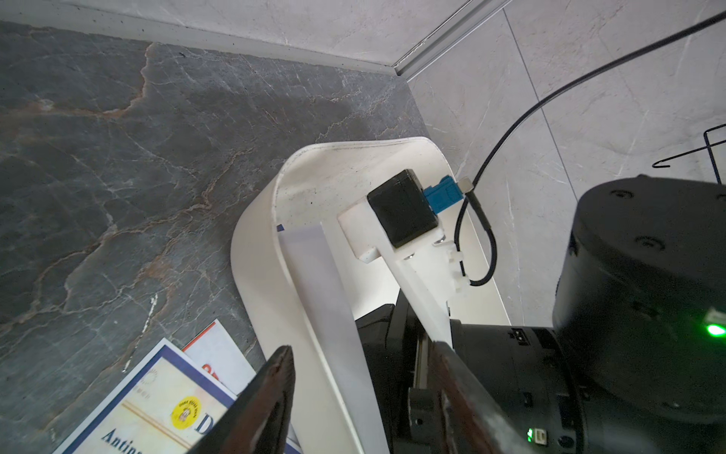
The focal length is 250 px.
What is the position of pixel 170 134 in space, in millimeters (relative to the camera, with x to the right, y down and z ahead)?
(-123, -49, 163)

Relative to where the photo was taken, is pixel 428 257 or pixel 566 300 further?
pixel 428 257

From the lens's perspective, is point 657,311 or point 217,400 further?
point 217,400

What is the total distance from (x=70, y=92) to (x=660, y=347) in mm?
277

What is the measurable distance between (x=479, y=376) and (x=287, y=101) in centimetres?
25.1

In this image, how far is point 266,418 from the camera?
6.6 cm

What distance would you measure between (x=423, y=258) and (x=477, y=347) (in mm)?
52

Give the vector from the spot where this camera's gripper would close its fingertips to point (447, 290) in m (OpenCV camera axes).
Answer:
(0.045, -0.014, 0.041)

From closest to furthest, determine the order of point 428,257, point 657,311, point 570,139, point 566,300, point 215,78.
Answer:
point 657,311
point 566,300
point 428,257
point 215,78
point 570,139

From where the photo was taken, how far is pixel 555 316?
0.383 feet

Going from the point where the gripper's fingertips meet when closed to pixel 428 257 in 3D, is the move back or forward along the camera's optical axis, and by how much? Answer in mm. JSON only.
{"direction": "forward", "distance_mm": 38}

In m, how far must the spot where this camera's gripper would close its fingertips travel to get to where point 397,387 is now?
0.051

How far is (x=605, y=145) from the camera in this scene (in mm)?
421

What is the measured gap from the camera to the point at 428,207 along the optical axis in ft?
0.408

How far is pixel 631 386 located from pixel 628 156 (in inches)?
18.91

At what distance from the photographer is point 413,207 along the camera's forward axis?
12.5 centimetres

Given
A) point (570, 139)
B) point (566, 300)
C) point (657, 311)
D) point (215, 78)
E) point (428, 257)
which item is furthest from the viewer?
point (570, 139)

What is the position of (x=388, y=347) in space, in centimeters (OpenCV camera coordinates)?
(1.4, 6.5, 13.6)

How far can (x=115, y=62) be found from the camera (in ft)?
0.499

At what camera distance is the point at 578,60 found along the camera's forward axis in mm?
405

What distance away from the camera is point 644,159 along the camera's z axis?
1.320 feet

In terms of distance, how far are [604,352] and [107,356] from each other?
0.696ft

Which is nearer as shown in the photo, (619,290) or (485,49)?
(619,290)

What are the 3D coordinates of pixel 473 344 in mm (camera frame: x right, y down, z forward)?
(59, 63, 134)

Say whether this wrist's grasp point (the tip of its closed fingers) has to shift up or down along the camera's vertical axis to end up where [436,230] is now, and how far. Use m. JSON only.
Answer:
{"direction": "up", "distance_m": 0.044}

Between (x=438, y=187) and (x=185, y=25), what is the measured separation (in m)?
0.229

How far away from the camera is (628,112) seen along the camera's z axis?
15.57 inches
